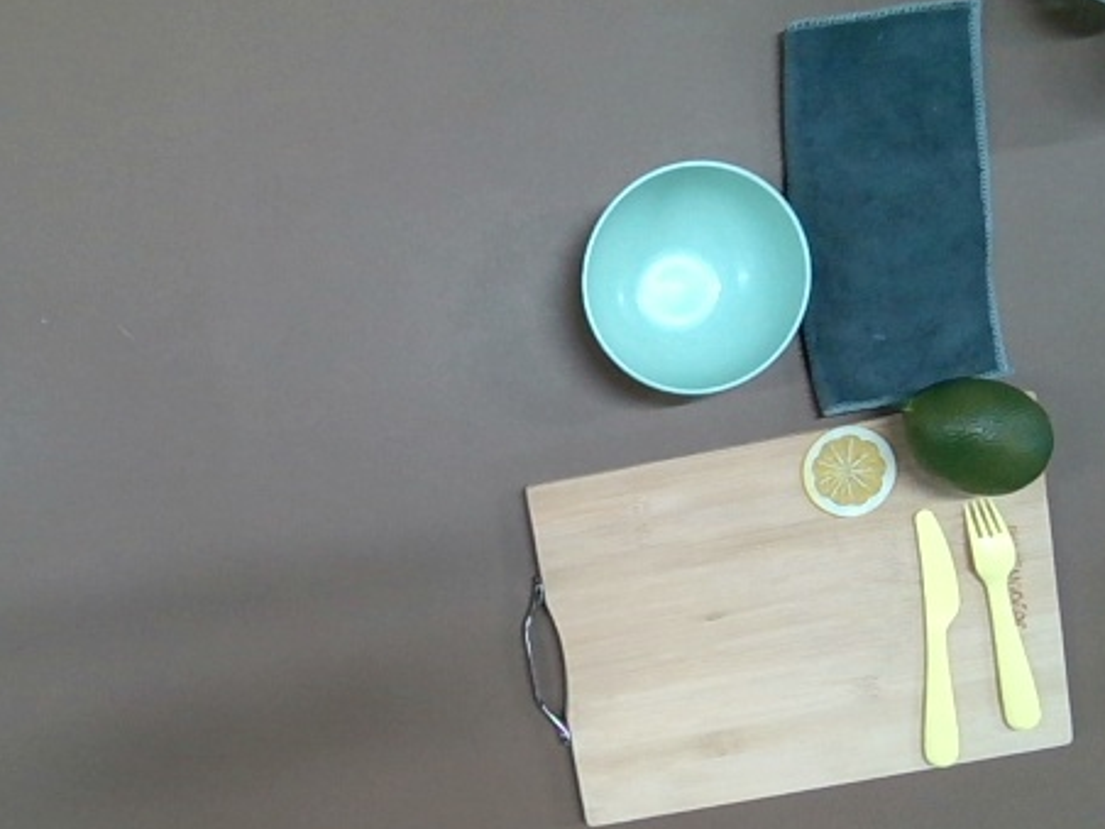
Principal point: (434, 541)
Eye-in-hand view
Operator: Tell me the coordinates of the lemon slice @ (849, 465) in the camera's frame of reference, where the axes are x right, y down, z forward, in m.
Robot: [0.266, -0.048, 0.602]
